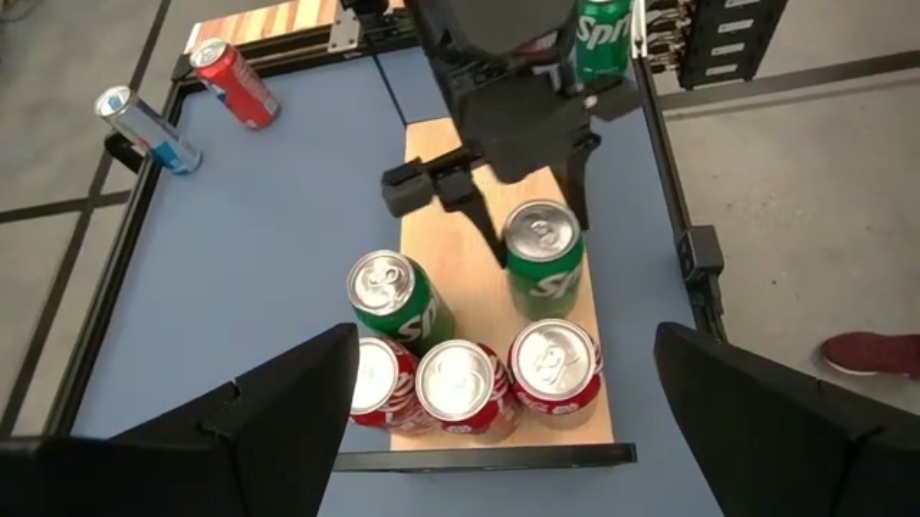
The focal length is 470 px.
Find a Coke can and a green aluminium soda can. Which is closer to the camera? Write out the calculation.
Coke can: at (465, 392), depth ~ 30.3 cm
Green aluminium soda can: at (400, 308), depth ~ 33.7 cm
Compare the depths: 30.3 < 33.7
Closer to the camera: Coke can
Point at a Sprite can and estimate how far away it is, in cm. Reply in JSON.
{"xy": [601, 48], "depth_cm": 55.6}
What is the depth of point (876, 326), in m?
1.165
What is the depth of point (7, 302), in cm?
194.2
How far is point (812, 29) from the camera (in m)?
1.613
